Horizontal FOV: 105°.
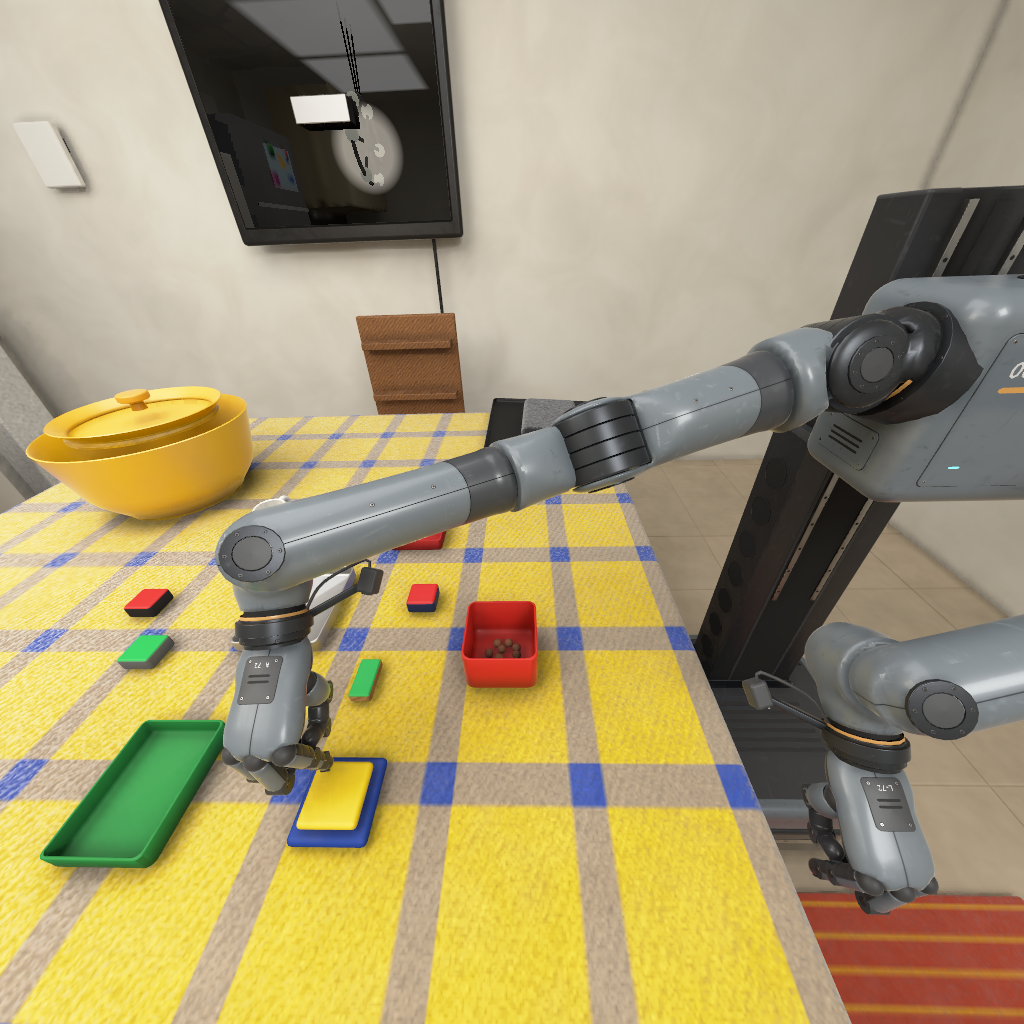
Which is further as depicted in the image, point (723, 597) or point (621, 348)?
point (621, 348)

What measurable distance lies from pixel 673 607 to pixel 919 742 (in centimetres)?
119.2

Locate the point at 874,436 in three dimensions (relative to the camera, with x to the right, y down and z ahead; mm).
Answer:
(451, -94, 489)

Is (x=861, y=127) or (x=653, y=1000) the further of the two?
(x=861, y=127)

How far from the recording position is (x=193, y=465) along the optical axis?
0.80m

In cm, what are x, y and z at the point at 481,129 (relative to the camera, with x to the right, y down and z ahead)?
(-13.2, -166.1, 171.0)

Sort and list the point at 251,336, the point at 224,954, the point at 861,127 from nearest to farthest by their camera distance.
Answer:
the point at 224,954 → the point at 861,127 → the point at 251,336

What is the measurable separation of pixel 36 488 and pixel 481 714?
131.89 inches

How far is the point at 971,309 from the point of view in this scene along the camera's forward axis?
387 millimetres

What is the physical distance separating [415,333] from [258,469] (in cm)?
102.6

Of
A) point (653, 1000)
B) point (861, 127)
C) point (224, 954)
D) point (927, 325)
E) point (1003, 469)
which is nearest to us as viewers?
point (653, 1000)

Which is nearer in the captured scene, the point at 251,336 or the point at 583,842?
the point at 583,842

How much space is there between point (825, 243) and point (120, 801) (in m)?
2.94

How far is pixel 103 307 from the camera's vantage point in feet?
7.04

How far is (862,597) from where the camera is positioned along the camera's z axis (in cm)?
159.8

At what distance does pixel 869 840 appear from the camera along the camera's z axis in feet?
1.14

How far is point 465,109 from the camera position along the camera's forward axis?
1.68 m

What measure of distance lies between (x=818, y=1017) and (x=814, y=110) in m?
2.69

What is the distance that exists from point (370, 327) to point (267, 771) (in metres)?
1.81

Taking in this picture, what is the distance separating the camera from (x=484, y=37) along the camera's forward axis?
155.8cm

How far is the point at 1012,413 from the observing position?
42.4 centimetres

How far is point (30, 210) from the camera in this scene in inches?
75.01

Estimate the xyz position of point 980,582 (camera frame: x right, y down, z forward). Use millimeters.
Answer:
(1891, 285, 1589)
